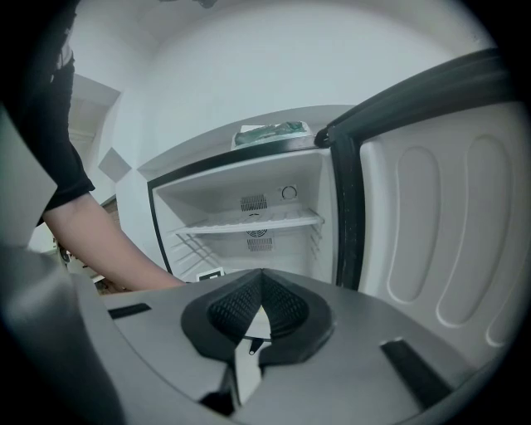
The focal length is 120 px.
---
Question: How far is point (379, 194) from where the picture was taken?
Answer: 89mm.

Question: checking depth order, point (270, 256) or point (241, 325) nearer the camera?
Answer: Point (241, 325).

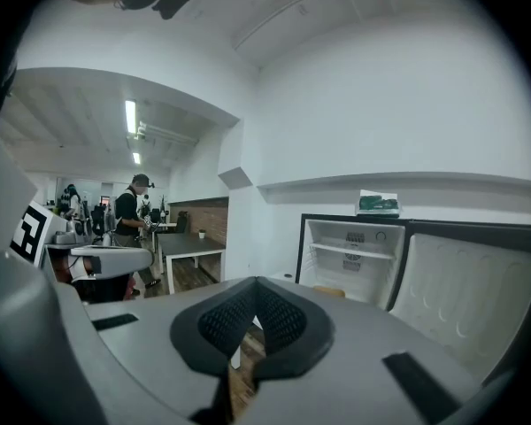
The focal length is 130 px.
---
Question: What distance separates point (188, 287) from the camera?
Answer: 1822mm.

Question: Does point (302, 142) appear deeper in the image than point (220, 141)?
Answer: Nope.

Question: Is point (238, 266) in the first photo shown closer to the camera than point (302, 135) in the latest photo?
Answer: Yep.

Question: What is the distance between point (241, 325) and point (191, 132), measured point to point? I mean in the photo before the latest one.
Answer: 692mm.

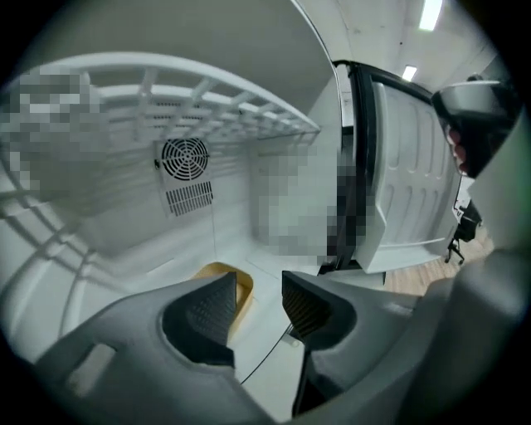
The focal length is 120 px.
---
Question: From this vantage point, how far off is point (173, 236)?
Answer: 199mm.

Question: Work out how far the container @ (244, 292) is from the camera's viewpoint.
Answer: 209mm.

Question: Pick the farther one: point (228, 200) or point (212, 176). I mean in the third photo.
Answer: Point (228, 200).

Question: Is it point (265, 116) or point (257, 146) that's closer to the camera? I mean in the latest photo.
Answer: Point (265, 116).

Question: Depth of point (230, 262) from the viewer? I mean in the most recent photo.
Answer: 293mm.

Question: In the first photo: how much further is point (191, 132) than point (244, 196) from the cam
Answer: 70mm.

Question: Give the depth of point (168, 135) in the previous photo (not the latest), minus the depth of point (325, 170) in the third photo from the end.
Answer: 2338mm.

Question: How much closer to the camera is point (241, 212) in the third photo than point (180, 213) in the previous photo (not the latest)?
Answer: 2959mm.

